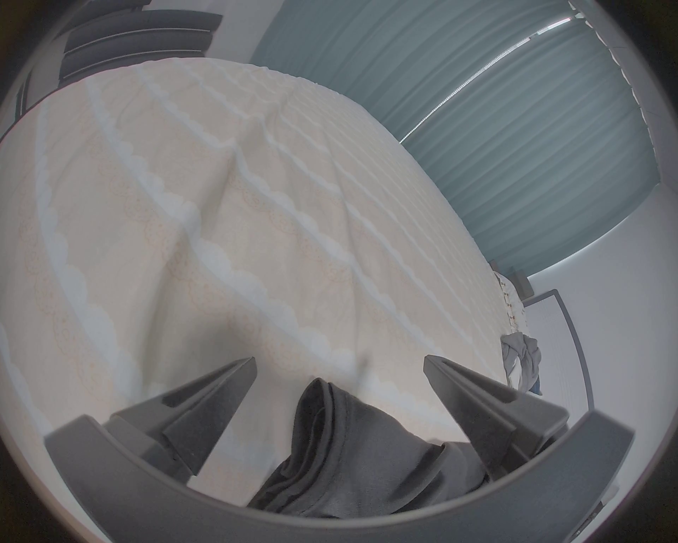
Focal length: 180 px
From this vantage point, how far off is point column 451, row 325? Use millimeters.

Approx. 259 mm.

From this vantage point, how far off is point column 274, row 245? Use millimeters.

Approx. 128 mm.

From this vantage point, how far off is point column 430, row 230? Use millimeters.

Approx. 388 mm.

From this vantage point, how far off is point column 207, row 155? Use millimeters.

Approx. 120 mm.

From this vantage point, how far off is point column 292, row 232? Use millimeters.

Approx. 143 mm.

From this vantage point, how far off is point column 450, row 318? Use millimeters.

Approx. 268 mm.

